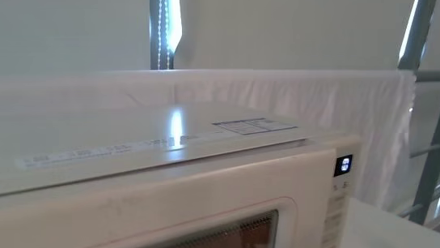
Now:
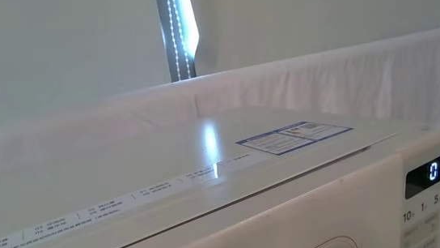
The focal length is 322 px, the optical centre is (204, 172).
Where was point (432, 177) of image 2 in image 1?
[344, 168]
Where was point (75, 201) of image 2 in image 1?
[93, 141]
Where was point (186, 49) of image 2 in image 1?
[168, 44]
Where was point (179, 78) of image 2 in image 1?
[159, 67]
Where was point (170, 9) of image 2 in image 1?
[160, 5]
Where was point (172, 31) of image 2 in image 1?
[159, 25]
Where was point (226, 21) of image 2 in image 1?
[207, 26]
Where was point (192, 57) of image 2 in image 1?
[172, 51]
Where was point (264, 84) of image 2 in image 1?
[233, 87]
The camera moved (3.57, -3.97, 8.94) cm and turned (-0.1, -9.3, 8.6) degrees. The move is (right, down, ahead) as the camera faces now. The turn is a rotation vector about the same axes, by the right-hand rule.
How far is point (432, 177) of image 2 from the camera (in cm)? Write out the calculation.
Same point in image 1: (344, 168)
Lens distortion: small
With the camera's turn undone = (344, 168) rotated by (0.1, 9.3, -8.6) degrees = (409, 140)
Shift in y = 140 - 177 = -37 px
Pixels from centre = 140 - 172 = -32 px
Depth = (focal length · move down - pixels from centre · move ahead) / shift = (322 · (-3.97) - (-32) · 8.94) / (-37) = (-1278.34 - (-286.08)) / (-37) = -992.26 / (-37) = 26.8 cm
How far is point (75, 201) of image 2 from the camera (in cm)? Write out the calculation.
Same point in image 1: (93, 141)
Lens distortion: small
With the camera's turn undone = (93, 141) rotated by (0.1, 9.3, -8.6) degrees = (145, 154)
Shift in x = 145 - 75 = 70 px
Pixels from centre = 145 - 204 = -59 px
Depth = (focal length · move right - pixels from centre · move ahead) / shift = (322 · 3.57 - (-59) · 8.94) / 70 = (1149.54 - (-527.46)) / 70 = 1677 / 70 = 24.0 cm
